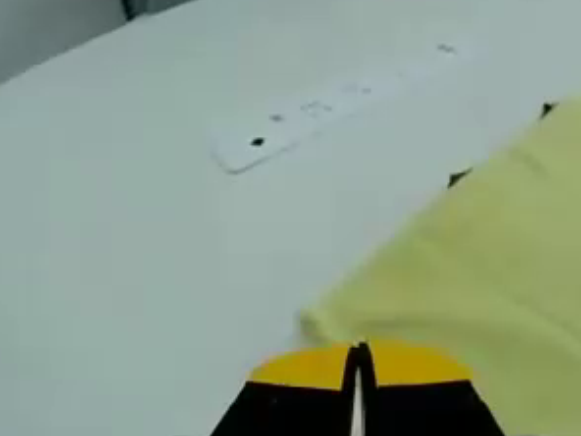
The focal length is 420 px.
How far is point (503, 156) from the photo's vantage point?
0.791ft

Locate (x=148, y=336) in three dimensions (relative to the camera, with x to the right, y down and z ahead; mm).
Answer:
(-75, 63, 204)

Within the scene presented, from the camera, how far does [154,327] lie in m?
0.208

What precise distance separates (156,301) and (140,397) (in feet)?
0.190

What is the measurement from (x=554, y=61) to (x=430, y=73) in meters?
0.135

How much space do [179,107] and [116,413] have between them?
0.294 meters

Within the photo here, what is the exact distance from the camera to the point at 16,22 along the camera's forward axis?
176.2 cm

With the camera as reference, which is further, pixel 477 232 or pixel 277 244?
pixel 277 244

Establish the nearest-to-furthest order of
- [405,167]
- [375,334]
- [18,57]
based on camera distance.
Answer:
1. [375,334]
2. [405,167]
3. [18,57]

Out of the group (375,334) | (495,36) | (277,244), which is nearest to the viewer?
(375,334)

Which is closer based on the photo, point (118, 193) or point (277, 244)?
point (277, 244)

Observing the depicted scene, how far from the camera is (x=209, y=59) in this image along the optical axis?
468mm

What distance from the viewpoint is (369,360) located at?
0.334ft

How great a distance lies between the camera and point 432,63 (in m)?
0.362

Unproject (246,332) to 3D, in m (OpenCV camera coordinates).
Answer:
(-0.022, 0.056, 0.197)

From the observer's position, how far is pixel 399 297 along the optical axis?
19.0 centimetres

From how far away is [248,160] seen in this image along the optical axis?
29.9 centimetres

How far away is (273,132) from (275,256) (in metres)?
0.126

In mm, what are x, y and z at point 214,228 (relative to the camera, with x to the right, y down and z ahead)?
(-46, 7, 254)

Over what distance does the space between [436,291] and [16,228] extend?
0.316 meters

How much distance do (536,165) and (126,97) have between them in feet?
1.362

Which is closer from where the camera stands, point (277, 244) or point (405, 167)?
point (277, 244)

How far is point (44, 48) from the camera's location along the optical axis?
1.930 m
